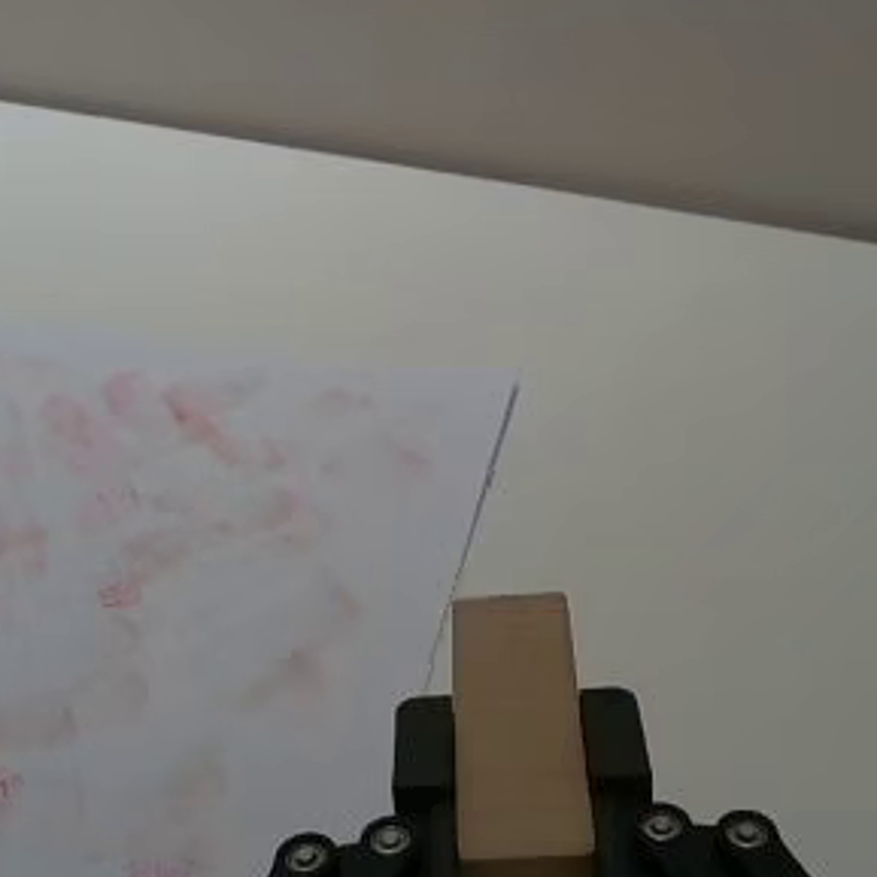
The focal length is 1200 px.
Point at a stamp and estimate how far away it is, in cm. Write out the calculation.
Position in the image: (514, 760)
Endpoints: (453, 783), (590, 779)
Span in the image = sqrt((590 - 453)^2 + (783 - 779)^2) = 137 px
Physical span ≈ 1.8 cm
Distance = focal length * physical span / span in the image = 1200 * 1.8 / 137 = 15.8 cm
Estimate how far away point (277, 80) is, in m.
0.483
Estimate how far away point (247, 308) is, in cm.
39.1
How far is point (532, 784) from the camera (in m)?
0.153
